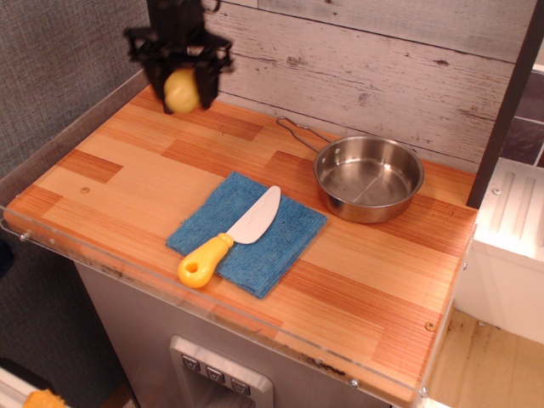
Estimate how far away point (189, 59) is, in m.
0.463
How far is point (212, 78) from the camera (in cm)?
46.1
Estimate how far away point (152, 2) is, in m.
0.425
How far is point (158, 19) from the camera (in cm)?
43.4
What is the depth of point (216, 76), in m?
0.469
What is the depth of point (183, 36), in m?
0.440
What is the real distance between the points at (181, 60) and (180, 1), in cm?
6.0
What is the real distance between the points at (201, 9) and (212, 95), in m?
0.075
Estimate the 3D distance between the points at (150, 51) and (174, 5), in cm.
6.0
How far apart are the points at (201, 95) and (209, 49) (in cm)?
4.2
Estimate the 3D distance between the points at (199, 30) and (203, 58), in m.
0.028
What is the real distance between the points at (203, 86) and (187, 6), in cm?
7.0
